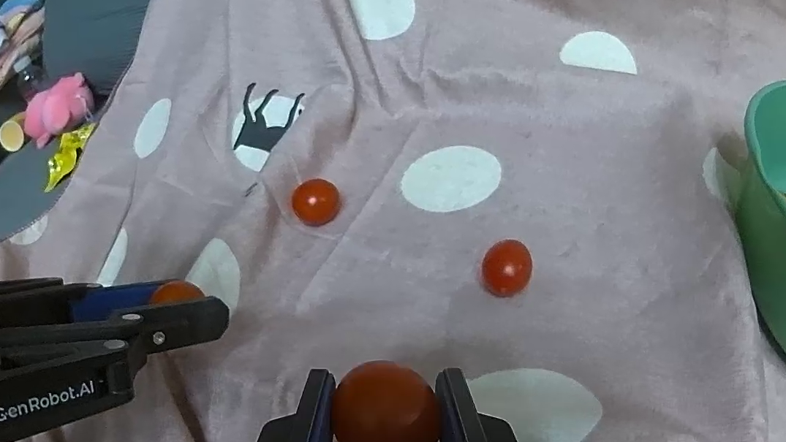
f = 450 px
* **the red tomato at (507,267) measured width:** 25 millimetres
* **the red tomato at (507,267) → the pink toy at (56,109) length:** 739 millimetres
